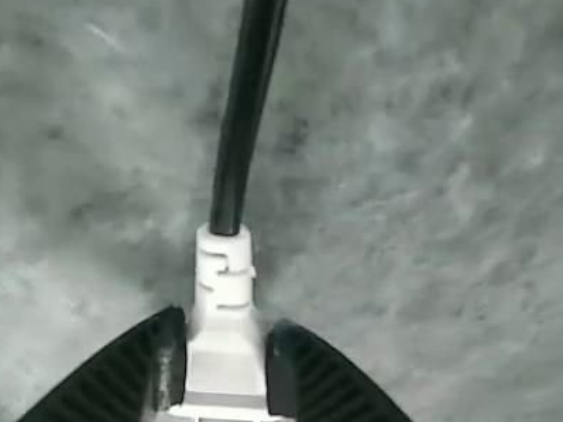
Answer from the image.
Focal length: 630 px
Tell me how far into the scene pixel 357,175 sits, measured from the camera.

around 124 millimetres

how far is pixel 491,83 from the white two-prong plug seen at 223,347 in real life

around 69 millimetres

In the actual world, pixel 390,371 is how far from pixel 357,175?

around 59 millimetres

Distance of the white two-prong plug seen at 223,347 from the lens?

around 115 millimetres

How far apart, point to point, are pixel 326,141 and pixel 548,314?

around 78 millimetres

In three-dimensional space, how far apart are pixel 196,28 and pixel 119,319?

around 64 millimetres

